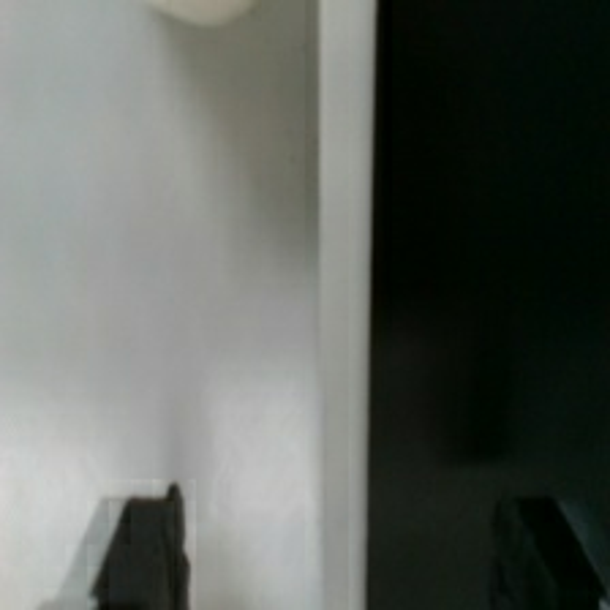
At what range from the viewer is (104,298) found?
8.6 centimetres

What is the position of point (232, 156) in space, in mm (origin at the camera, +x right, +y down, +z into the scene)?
(-15, -15, 82)

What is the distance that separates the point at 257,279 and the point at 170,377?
0.022 metres

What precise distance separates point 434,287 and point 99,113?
68 millimetres

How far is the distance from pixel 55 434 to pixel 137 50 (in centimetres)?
4.8

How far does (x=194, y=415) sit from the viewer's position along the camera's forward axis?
9.0cm

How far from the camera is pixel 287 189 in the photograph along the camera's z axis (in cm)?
8.3

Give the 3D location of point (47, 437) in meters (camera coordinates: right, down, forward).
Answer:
(-0.055, 0.016, 0.091)

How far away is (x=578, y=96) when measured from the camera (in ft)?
0.271

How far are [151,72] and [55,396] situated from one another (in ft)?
0.141

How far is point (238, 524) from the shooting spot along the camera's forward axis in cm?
9.4

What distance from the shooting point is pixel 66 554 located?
0.095m

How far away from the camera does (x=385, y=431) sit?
93 millimetres

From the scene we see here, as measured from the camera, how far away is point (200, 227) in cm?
8.4

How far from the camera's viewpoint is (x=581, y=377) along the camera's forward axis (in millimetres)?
92

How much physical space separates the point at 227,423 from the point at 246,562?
0.063 ft

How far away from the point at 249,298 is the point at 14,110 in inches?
1.87

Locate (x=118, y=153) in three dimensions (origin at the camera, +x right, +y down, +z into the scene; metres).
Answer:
(-0.036, -0.016, 0.082)
